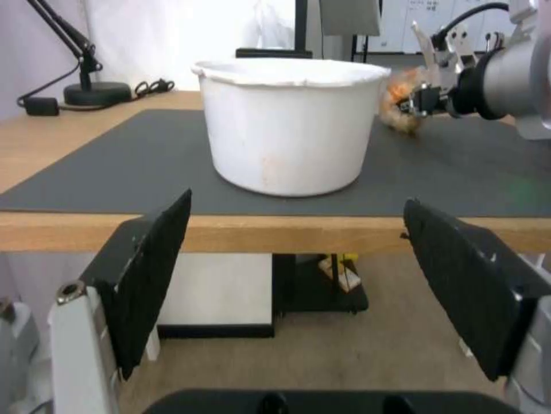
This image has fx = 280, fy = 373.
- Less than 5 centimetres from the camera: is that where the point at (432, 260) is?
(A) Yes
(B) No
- (B) No
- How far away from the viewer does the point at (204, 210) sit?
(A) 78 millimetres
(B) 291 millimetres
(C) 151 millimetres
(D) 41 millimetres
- (B) 291 millimetres
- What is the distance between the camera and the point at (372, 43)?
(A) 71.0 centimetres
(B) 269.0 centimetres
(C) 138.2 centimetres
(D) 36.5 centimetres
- (B) 269.0 centimetres
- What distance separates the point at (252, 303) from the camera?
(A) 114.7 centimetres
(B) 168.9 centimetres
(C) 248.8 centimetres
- (A) 114.7 centimetres
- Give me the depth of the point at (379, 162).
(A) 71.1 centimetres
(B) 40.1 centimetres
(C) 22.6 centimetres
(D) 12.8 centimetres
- (B) 40.1 centimetres
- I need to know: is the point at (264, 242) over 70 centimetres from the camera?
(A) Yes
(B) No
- (B) No
